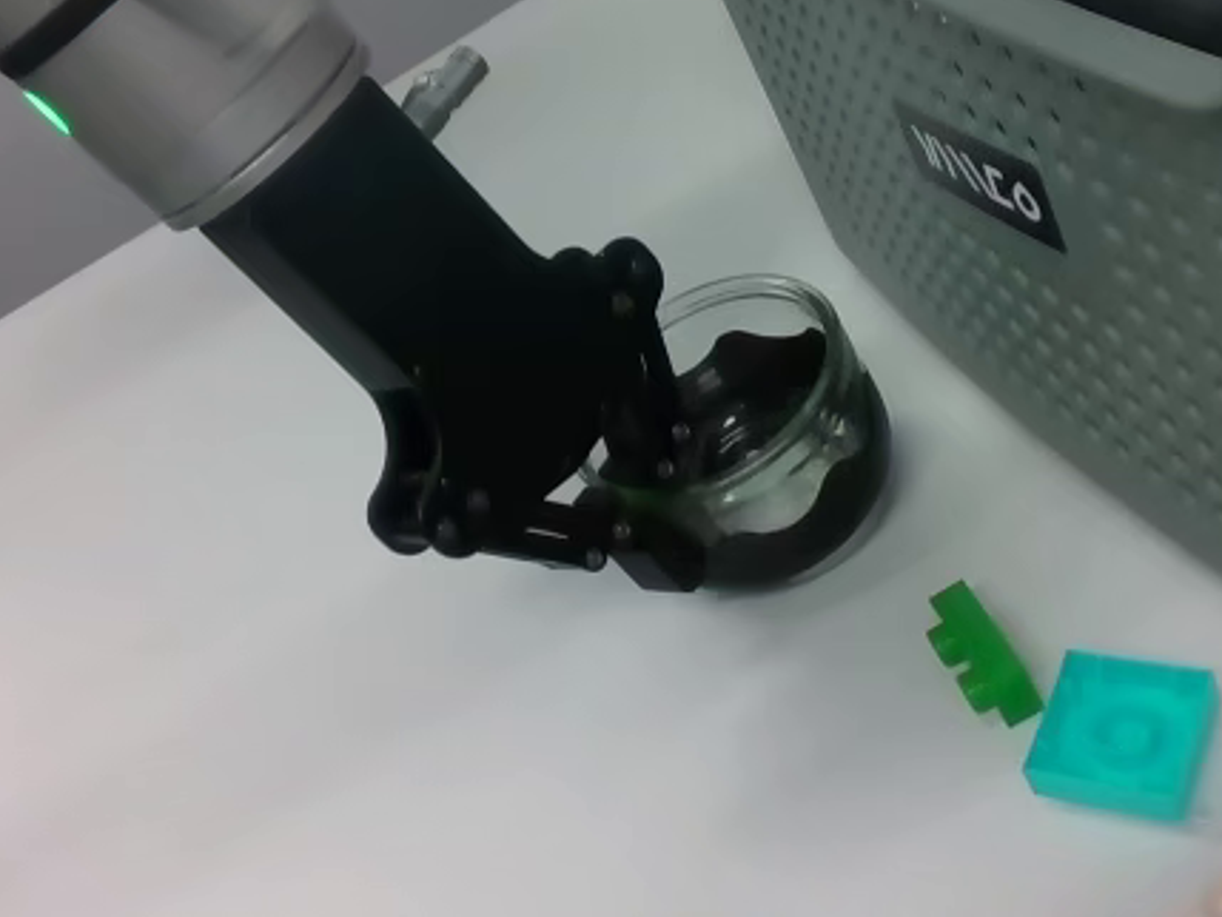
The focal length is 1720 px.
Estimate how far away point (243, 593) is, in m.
0.523
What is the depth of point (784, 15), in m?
0.418
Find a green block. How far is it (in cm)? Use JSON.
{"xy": [967, 639], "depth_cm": 38.7}
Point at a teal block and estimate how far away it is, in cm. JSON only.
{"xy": [1123, 730], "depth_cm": 35.9}
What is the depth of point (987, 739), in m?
0.382
